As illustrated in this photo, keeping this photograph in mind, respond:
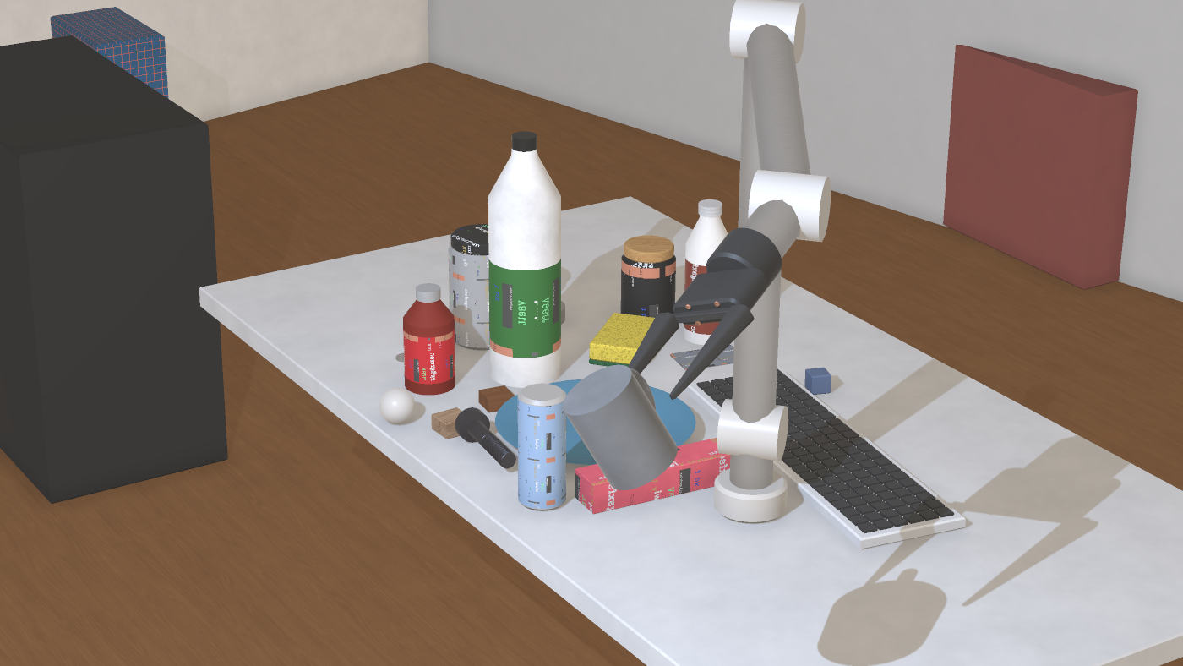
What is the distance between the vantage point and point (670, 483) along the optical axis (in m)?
2.644

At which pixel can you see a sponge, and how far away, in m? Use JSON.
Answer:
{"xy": [618, 340], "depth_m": 2.983}

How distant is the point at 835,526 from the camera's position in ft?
8.481

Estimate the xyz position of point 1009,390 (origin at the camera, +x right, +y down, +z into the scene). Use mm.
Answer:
(857, 117, 4878)

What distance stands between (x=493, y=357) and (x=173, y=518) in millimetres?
1575

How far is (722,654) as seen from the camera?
2.340 meters

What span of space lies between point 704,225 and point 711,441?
39.4 centimetres

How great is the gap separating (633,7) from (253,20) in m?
1.046

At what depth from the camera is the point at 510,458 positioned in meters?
2.688

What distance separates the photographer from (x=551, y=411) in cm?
256.7

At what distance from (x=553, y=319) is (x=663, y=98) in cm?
348.5

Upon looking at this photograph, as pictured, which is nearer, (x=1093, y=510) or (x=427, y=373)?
(x=1093, y=510)

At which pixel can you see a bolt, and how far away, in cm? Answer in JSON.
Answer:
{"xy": [480, 433], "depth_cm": 273.8}

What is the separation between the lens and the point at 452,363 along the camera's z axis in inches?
114.14

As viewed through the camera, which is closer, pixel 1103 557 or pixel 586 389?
pixel 586 389

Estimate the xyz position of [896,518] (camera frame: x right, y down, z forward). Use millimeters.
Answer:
(330, 201, 2571)

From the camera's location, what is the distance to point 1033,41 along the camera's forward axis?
5416mm

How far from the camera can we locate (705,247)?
2.993m

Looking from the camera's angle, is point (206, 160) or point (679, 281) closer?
point (679, 281)
